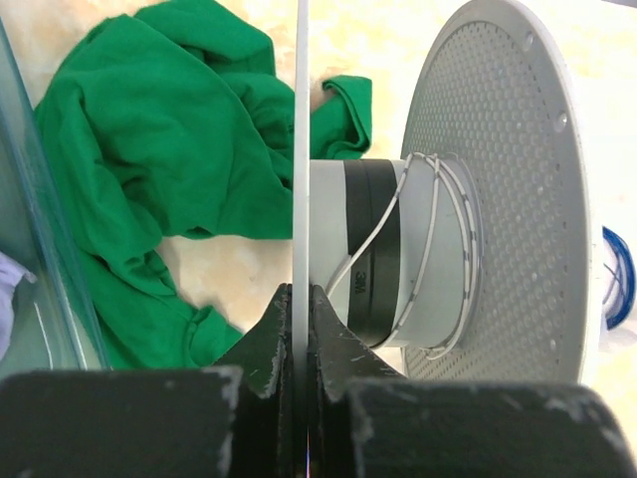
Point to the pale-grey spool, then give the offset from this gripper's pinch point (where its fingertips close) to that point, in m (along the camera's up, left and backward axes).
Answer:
(510,199), offset (0.033, -0.070, 0.002)

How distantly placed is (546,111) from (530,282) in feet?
0.171

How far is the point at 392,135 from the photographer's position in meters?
0.415

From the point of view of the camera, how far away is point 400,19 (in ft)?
1.411

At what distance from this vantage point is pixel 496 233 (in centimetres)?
15.5

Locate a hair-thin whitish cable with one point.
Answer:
(430, 229)

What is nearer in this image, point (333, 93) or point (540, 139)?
point (540, 139)

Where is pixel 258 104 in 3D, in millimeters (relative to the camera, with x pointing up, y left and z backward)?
(97, 44, -309)

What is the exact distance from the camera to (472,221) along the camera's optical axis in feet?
0.543

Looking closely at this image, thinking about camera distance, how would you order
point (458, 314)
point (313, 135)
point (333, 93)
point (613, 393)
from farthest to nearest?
point (613, 393)
point (333, 93)
point (313, 135)
point (458, 314)

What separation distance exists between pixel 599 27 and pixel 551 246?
0.610 meters

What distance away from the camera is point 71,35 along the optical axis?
29.7 cm

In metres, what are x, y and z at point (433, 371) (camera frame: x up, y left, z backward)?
(-0.061, -0.053, -0.201)

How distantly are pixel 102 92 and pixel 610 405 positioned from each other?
629mm

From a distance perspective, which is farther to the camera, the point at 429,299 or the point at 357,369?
the point at 429,299

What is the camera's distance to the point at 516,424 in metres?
0.032

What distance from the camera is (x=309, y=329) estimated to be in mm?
101

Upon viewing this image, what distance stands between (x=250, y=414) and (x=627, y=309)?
2.100 feet

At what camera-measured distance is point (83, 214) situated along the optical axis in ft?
0.758
